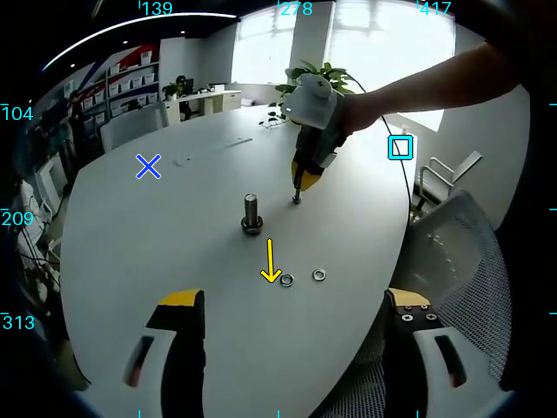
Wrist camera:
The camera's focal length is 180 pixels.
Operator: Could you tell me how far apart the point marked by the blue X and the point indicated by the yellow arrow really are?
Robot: 50.7 centimetres
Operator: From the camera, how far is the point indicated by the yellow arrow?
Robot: 23.4 centimetres
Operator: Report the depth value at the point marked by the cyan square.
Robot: 88.9 centimetres
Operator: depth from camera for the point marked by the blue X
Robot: 43.3 centimetres
